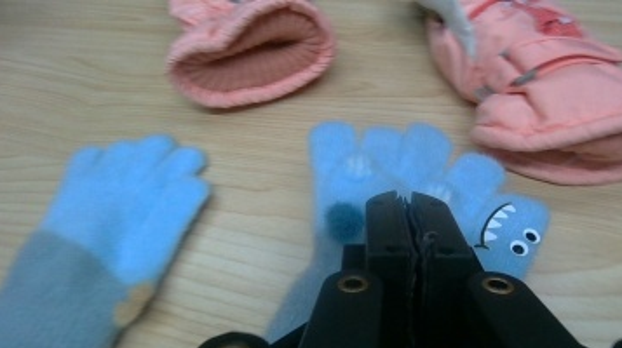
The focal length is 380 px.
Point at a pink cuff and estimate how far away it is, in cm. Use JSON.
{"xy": [253, 47], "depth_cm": 22.6}
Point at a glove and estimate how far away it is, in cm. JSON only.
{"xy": [579, 126], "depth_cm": 16.7}
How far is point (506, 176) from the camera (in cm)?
20.0
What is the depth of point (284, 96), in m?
0.245
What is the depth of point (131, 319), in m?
0.152
